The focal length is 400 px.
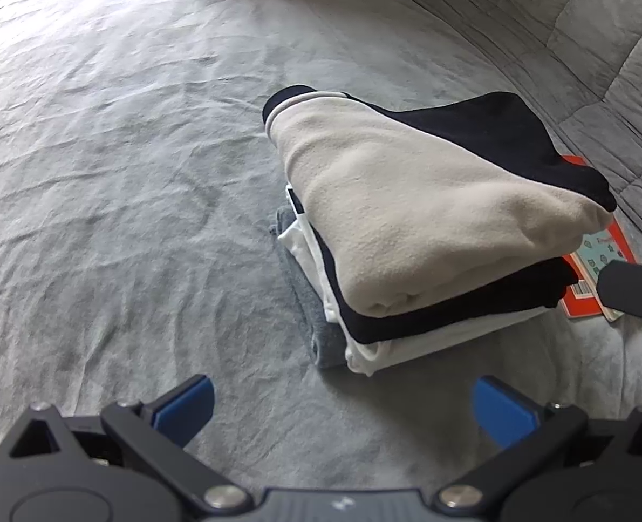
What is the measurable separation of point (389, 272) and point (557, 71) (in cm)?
57.1

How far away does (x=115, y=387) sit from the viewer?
245 mm

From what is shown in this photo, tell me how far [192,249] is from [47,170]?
20.1 centimetres

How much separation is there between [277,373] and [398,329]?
0.096 meters

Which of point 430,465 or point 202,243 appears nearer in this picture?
point 430,465

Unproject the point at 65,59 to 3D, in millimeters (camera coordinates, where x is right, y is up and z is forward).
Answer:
(-380, 302, 451)

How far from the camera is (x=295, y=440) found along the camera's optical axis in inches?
9.85

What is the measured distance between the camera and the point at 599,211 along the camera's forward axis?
20.1 cm

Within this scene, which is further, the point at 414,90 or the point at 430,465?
the point at 414,90

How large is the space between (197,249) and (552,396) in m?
0.325

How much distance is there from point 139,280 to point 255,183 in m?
0.141

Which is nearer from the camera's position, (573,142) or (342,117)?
(342,117)

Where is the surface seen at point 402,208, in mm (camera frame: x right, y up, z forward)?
(40, 26, 195)

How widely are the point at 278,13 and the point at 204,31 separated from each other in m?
0.137

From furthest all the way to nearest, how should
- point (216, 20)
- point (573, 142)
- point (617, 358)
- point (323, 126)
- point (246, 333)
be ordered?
1. point (216, 20)
2. point (573, 142)
3. point (617, 358)
4. point (246, 333)
5. point (323, 126)

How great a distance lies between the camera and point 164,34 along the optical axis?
0.504 meters

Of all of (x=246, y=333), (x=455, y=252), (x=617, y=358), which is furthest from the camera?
(x=617, y=358)

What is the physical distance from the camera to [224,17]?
55.0cm

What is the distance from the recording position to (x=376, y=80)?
0.495 metres

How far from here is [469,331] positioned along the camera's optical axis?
0.268m

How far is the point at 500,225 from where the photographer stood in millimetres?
194

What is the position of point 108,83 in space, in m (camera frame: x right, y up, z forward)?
(-0.273, 0.229, 0.428)

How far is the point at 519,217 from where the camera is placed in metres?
0.202
